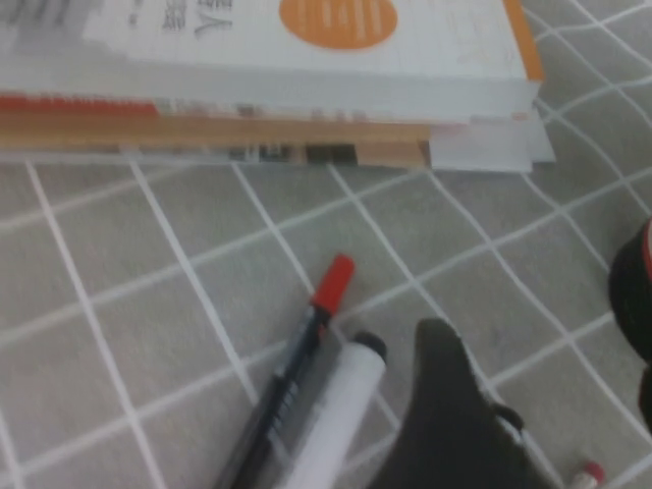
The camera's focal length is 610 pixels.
<question>Tell me the distance between the camera and the spot at <86, 52>.</question>
<answer>241 mm.</answer>
<question>What's the depth of the spot at <127, 202> in this frame?</question>
<answer>258 mm.</answer>
<question>Can you tell how far the spot at <104, 184> is from the camera?</question>
<answer>262 mm.</answer>
<question>What is the distance between the camera and the spot at <25, 279>?</question>
<answer>235 mm.</answer>
